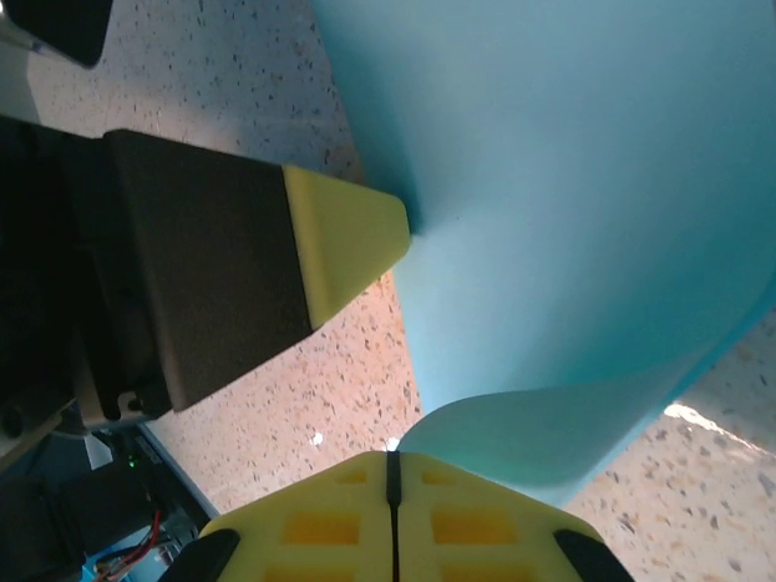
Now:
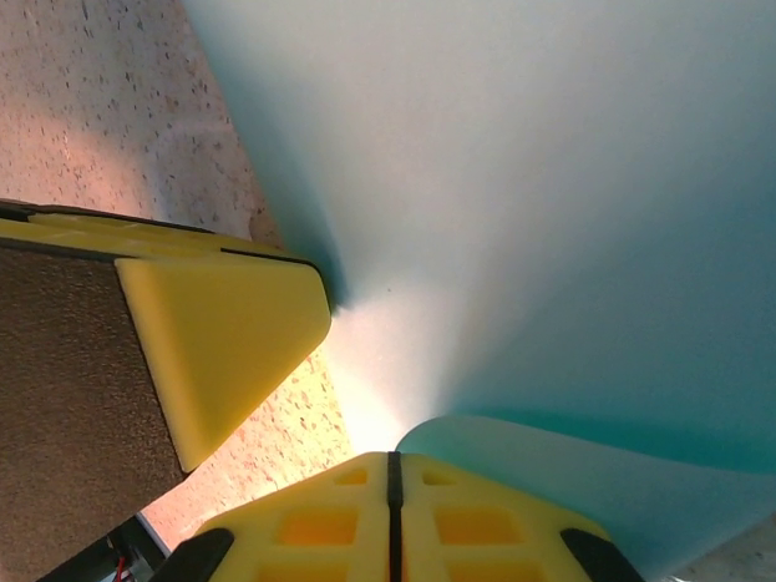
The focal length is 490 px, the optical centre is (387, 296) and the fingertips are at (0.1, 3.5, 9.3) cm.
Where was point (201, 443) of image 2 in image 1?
[325, 305]
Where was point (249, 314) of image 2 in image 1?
[359, 223]
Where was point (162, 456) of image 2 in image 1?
[297, 313]
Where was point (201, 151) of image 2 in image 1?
[299, 116]
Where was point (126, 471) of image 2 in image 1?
[271, 324]
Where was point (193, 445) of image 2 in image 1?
[320, 307]
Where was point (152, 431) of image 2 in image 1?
[293, 295]
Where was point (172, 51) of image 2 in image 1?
[283, 36]
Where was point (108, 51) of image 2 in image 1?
[219, 37]
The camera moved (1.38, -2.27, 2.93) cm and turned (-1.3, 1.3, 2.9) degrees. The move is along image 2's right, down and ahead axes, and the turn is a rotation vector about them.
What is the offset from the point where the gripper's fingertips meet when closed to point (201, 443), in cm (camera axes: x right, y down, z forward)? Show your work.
In image 1: (325, 305)
Lens distortion: small
Without the rotation = (325, 305) rotated by (1.3, -1.3, -2.9) degrees = (314, 297)
Disparity in y = 297 - 443 = -146 px
Pixels from centre = 297 - 296 = 1 px
Depth = (focal length · move down - pixels from centre · move ahead) / disparity = (490 · (-2.27) - 1 · 2.93) / (-146) = (-1112.3 - 2.93) / (-146) = -1115.23 / (-146) = 7.6 cm
Right of the camera = (x - centre x) · depth / focal length = (201 - 387) · 7.6 / 490 = -2.9 cm
Down from the camera = (y - centre y) · depth / focal length = (443 - 296) · 7.6 / 490 = 2.3 cm
From the fingertips = (right, down, depth) - fingertips = (-2.9, 2.3, 7.6) - (0.1, 3.5, 9.3) = (-3.0, -1.2, -1.7) cm
Between the fingers? no
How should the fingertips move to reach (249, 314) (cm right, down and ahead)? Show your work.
In image 1: (359, 223)
Lens distortion: small
Without the rotation = (359, 223) rotated by (1.3, -1.3, -2.9) degrees = (344, 213)
Disparity in y = 213 - 314 = -101 px
Pixels from centre = 213 - 296 = -83 px
Depth = (focal length · move down - pixels from centre · move ahead) / disparity = (490 · (-2.27) - (-83) · 2.93) / (-101) = (-1112.3 - (-243.19)) / (-101) = -869.11 / (-101) = 8.6 cm
Right of the camera = (x - centre x) · depth / focal length = (249 - 387) · 8.6 / 490 = -2.4 cm
Down from the camera = (y - centre y) · depth / focal length = (314 - 296) · 8.6 / 490 = 0.3 cm
From the fingertips = (right, down, depth) - fingertips = (-2.4, 0.3, 8.6) - (0.1, 3.5, 9.3) = (-2.5, -3.2, -0.7) cm
Between the fingers? no
